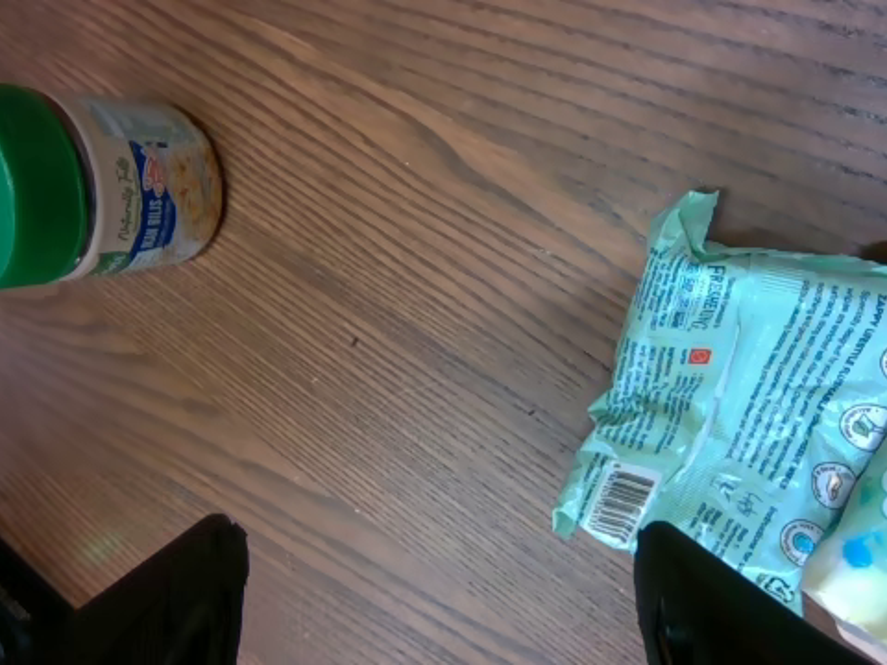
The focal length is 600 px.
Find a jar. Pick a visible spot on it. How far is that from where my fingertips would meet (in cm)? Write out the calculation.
Where the fingertips would meet: at (451, 550), depth ~ 9.5 cm
Jar: at (58, 187), depth ~ 18.4 cm
Forward = object depth - fingertip depth = 18.4 - 9.5 = 8.9 cm
Right of the fingertips ~ -12.2 cm
Down from the fingertips ~ -7.9 cm
Straight-line distance = sqrt(forward**2 + right**2 + down**2) = sqrt(8.9**2 + (-12.2)**2 + (-7.9)**2) = 17.0 cm
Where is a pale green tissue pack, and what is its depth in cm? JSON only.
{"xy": [777, 342], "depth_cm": 14.5}
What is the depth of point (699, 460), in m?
0.172
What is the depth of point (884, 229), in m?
0.158
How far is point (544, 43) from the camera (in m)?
0.184
